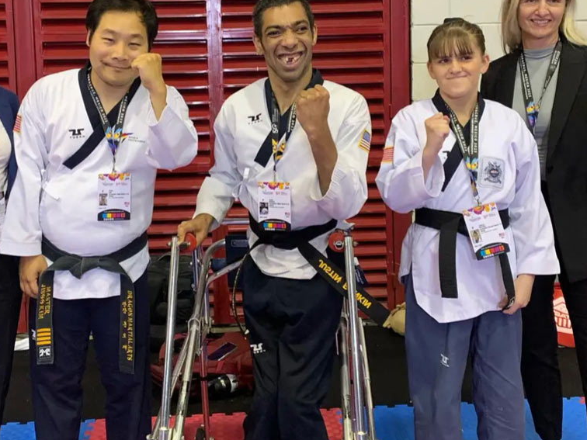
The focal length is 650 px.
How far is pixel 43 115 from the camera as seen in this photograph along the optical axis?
2.38 metres

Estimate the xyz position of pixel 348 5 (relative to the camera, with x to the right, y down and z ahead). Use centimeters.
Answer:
(39, -152, 464)

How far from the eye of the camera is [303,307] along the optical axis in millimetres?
2391

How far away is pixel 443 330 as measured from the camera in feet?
8.15

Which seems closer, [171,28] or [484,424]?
[484,424]

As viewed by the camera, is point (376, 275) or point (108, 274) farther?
point (376, 275)

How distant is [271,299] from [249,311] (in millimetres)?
123

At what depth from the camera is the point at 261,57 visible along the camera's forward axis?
471 centimetres

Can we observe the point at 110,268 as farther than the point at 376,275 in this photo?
No

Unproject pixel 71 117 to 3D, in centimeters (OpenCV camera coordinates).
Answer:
(-82, -38, 238)

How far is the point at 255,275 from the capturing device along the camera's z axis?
8.22 ft

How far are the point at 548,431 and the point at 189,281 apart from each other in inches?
95.4

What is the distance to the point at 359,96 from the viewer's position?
2479 mm

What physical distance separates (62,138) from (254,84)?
2.51ft

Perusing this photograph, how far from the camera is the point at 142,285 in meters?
2.59

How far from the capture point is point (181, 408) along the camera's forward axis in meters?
2.33

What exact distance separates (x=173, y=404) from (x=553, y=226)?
7.35ft

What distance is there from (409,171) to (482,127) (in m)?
0.37

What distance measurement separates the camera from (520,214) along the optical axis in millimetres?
2471

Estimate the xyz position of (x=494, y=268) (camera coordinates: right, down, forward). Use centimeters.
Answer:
(74, 18, 245)

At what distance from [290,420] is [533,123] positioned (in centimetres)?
147
